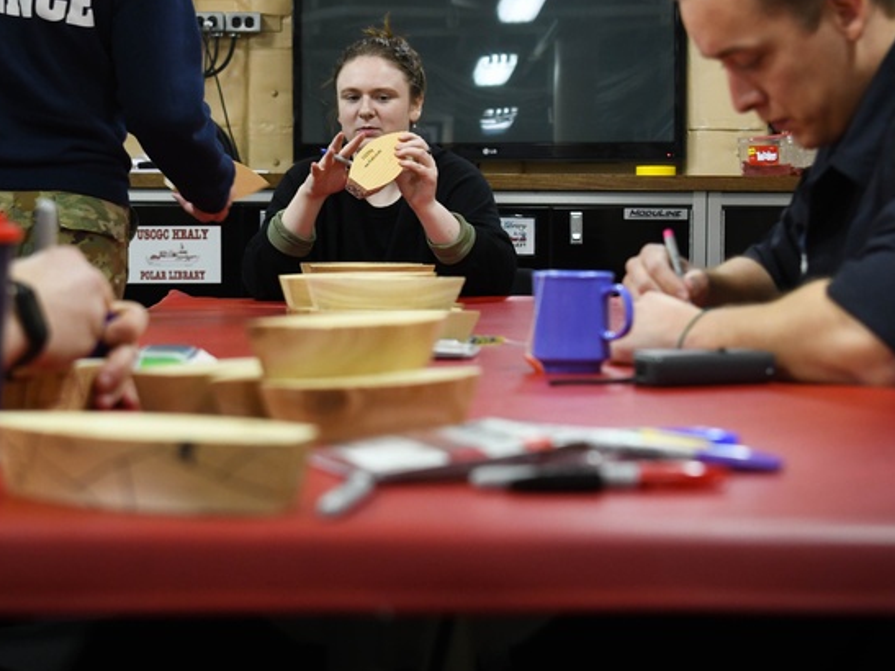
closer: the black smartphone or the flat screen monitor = the black smartphone
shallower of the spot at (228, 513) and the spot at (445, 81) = the spot at (228, 513)
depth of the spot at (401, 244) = 3.12 metres
